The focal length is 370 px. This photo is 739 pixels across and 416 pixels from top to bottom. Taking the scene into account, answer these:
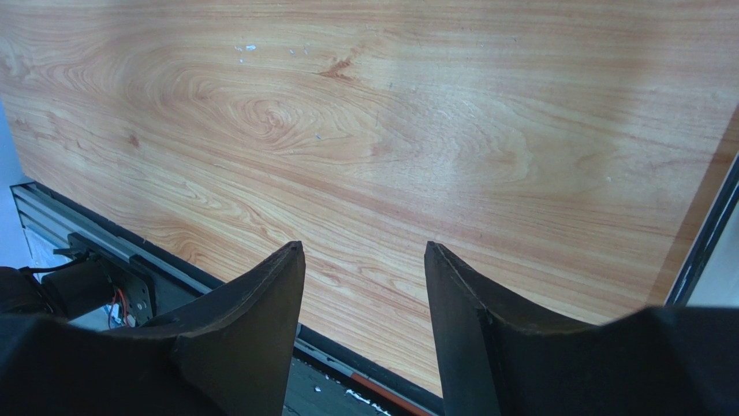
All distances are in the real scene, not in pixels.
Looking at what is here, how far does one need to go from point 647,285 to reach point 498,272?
0.067m

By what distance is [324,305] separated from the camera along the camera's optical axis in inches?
11.43

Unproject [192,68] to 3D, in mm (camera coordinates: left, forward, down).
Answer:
(136, 292, -109)

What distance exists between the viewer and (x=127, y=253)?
46.0cm

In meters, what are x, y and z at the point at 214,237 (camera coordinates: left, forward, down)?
(0.139, 0.344, 0.028)

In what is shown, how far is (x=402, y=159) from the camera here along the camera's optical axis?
21.7 cm

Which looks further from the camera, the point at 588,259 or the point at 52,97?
the point at 52,97

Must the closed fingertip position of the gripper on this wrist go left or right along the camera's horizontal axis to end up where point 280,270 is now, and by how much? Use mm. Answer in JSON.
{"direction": "left", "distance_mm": 24}

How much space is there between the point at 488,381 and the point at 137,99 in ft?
1.277

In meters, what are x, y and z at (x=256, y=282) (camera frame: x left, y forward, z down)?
(0.029, 0.099, 0.020)

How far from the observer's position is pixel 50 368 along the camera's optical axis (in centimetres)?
3.5

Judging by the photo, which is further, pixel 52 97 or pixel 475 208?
pixel 52 97

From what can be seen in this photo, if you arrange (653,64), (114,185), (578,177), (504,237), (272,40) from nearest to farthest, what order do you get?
(653,64), (578,177), (504,237), (272,40), (114,185)

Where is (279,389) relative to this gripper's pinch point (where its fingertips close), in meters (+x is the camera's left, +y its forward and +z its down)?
(0.024, -0.041, 0.036)

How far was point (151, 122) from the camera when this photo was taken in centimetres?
34.5

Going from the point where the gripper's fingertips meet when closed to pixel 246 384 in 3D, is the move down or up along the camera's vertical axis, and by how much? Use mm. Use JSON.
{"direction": "down", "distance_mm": 21}

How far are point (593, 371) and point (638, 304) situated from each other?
16.7cm

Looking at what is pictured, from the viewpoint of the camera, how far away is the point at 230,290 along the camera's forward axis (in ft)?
0.307

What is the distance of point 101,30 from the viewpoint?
346 millimetres

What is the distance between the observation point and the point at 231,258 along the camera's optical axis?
0.339 meters

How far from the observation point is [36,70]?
1.458ft

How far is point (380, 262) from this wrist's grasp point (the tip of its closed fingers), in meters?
0.101

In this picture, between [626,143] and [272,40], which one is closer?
[626,143]

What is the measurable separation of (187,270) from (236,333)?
36.9 cm

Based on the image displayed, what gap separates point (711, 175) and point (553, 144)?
58 millimetres

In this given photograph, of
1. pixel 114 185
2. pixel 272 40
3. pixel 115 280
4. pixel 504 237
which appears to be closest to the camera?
pixel 504 237

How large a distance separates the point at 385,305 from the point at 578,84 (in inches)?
6.84
